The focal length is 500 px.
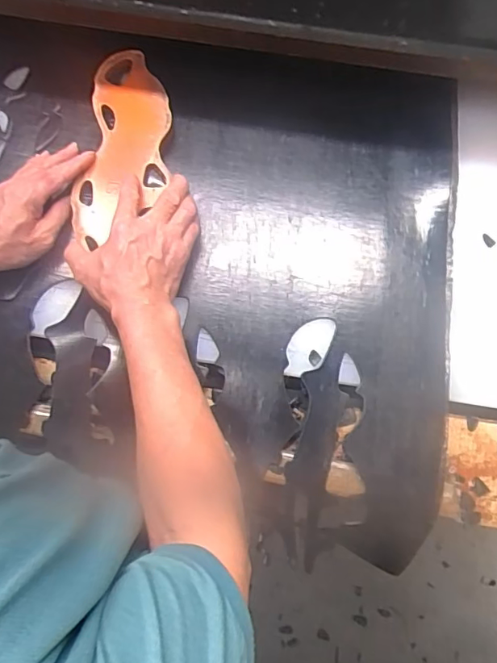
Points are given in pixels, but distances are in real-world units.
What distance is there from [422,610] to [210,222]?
1207 millimetres

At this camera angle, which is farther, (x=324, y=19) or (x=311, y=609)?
(x=311, y=609)

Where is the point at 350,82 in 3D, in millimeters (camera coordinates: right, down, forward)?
(115, -280, 562)

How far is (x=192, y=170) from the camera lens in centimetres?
57.3

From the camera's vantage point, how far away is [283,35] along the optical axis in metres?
0.539

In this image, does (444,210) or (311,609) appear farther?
(311,609)

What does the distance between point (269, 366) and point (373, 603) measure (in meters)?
1.052

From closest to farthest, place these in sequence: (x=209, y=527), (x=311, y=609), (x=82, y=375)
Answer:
(x=209, y=527), (x=82, y=375), (x=311, y=609)

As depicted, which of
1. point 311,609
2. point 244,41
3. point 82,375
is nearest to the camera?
point 82,375

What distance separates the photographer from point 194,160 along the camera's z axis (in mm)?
577

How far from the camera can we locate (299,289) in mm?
548

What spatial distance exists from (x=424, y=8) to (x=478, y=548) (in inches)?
50.72

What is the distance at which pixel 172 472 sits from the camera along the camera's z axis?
15.14 inches

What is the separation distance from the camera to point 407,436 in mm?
501

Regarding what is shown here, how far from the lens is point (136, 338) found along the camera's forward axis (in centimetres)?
45.0

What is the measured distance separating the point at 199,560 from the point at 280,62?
51.3 centimetres

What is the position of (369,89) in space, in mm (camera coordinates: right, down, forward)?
(136, -273, 565)

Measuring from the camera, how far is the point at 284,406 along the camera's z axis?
51.6cm

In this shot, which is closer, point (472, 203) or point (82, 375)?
point (82, 375)

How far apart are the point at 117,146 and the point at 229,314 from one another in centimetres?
22.7

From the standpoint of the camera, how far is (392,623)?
4.182 ft

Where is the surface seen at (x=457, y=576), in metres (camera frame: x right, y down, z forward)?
(0.546, 0.639, 1.303)

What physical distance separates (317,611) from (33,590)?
49.25 inches
